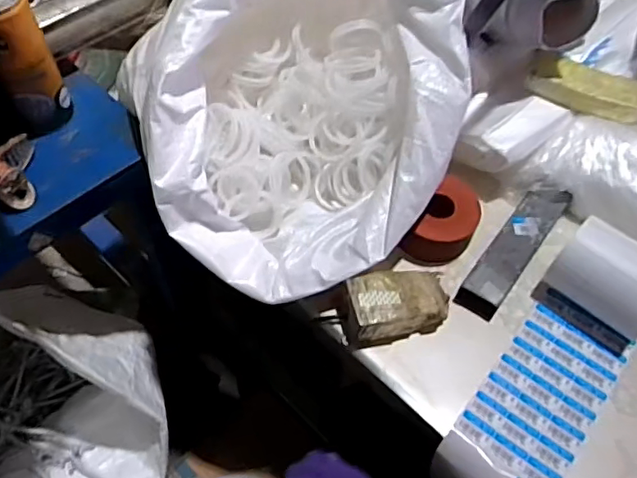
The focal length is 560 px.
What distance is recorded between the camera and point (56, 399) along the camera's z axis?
925 millimetres

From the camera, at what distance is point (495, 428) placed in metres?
0.55

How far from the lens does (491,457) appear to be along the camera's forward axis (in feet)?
1.75

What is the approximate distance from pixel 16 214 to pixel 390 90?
0.43 meters

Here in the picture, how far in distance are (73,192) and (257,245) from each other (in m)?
0.22

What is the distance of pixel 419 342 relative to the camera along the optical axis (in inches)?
23.66

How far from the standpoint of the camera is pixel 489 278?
2.000 ft

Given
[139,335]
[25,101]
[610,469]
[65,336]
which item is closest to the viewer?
[610,469]

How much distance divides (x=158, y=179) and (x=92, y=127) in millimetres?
196

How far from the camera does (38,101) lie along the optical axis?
2.094 ft

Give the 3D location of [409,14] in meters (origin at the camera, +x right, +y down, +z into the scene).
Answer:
(0.097, -0.239, 0.607)

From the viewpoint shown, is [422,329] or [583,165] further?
[583,165]

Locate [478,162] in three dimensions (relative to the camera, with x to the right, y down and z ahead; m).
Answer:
(0.198, -0.094, 0.700)

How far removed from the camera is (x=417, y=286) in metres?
0.61

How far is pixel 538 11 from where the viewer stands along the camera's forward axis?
636mm

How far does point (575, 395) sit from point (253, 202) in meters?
0.40

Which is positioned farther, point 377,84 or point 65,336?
point 65,336

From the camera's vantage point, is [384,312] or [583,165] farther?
[583,165]

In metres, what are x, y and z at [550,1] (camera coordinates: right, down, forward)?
(0.254, -0.259, 0.626)

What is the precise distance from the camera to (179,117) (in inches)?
21.96

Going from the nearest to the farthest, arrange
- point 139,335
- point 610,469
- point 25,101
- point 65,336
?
point 610,469
point 25,101
point 65,336
point 139,335

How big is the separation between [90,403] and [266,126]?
1.901 feet

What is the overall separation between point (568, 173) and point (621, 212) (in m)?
0.08
